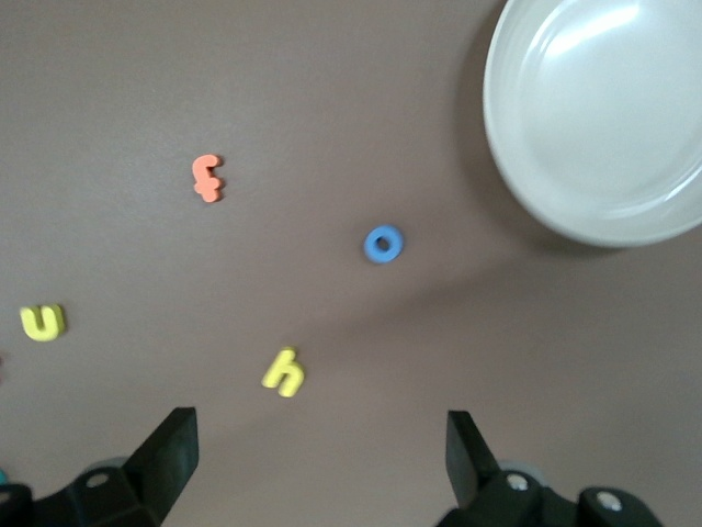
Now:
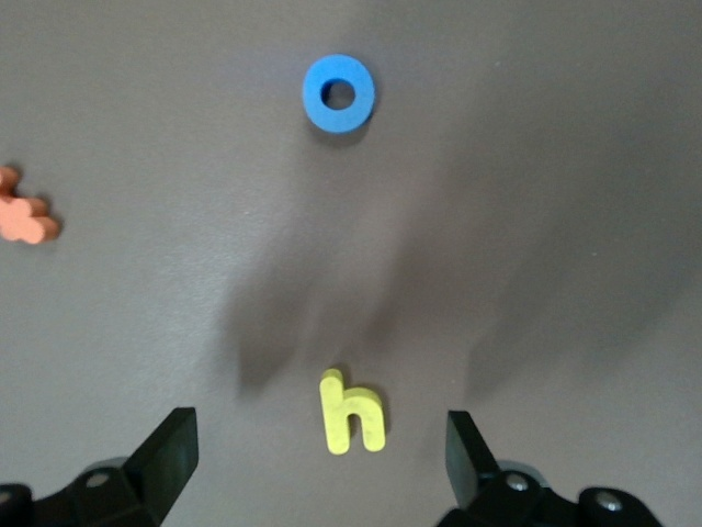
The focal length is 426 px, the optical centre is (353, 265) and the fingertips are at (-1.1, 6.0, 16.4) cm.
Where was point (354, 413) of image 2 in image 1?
[287, 373]
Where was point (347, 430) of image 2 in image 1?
[277, 379]
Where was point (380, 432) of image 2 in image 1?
[294, 388]
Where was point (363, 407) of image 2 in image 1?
[293, 373]
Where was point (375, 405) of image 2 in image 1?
[299, 375]
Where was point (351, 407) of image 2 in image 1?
[287, 370]
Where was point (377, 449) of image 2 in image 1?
[287, 396]
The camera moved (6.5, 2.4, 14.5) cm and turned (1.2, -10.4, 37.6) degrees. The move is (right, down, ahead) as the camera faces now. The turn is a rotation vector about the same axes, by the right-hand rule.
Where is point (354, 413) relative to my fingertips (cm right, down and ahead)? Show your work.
Same point in image 1: (287, 373)
Lens distortion: small
Corrected for the turn = (287, 373) rotated by (-1.2, 10.4, -37.6) degrees = (442, 376)
Parallax in x = 442 − 354 = 88 px
Pixels from centre = 442 − 353 = 89 px
Depth = (focal length × move right − pixels from centre × move ahead) ÷ parallax = (426 × 6.5 − 89 × 14.5) ÷ 88 = (2769 − 1290.5) ÷ 88 = 1478.5 ÷ 88 = 16.8 cm
Right of the camera = (x − centre x) × depth ÷ focal length = (354 − 353) × 16.8 ÷ 426 = 0.0 cm
Down from the camera = (y − centre y) × depth ÷ focal length = (413 − 265) × 16.8 ÷ 426 = 5.8 cm
Offset = (right, down, depth) − fingertips = (0.0, 5.8, 16.8) − (-1.1, 6.0, 16.4) = (1.1, -0.2, 0.4) cm
Between the fingers? yes
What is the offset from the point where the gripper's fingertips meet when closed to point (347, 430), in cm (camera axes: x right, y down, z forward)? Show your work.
Same point in image 1: (277, 379)
Lens distortion: small
Corrected for the turn = (277, 379) rotated by (-1.2, 10.4, -37.6) degrees = (438, 386)
Parallax in x = 438 − 347 = 91 px
Pixels from centre = 438 − 353 = 85 px
Depth = (focal length × move right − pixels from centre × move ahead) ÷ parallax = (426 × 6.5 − 85 × 14.5) ÷ 91 = (2769 − 1232.5) ÷ 91 = 1536.5 ÷ 91 = 16.9 cm
Right of the camera = (x − centre x) × depth ÷ focal length = (347 − 353) × 16.9 ÷ 426 = -0.2 cm
Down from the camera = (y − centre y) × depth ÷ focal length = (430 − 265) × 16.9 ÷ 426 = 6.5 cm
Offset = (right, down, depth) − fingertips = (-0.2, 6.5, 16.9) − (-1.1, 6.0, 16.4) = (0.9, 0.5, 0.5) cm
Between the fingers? yes
